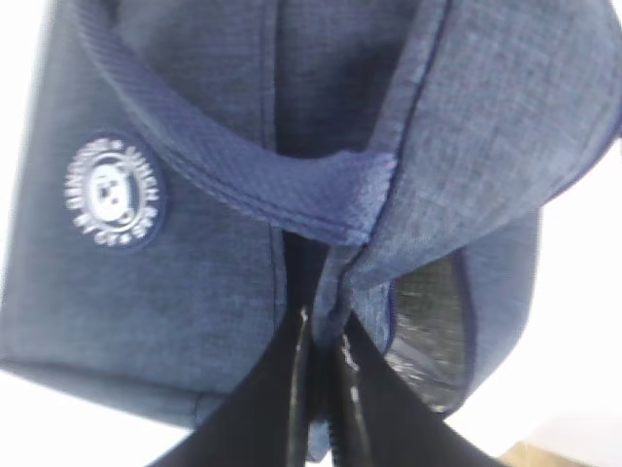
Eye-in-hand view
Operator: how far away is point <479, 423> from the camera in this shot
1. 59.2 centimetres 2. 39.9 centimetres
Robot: 2
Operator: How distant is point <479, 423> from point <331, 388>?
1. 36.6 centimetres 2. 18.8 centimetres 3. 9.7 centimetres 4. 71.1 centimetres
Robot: 1
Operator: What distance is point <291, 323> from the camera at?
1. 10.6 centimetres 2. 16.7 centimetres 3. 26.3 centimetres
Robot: 1
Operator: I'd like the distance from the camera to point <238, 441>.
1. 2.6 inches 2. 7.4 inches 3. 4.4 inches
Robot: 1
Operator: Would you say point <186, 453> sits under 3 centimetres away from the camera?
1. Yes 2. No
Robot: 2
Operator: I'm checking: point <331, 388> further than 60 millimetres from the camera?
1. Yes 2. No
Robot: 1
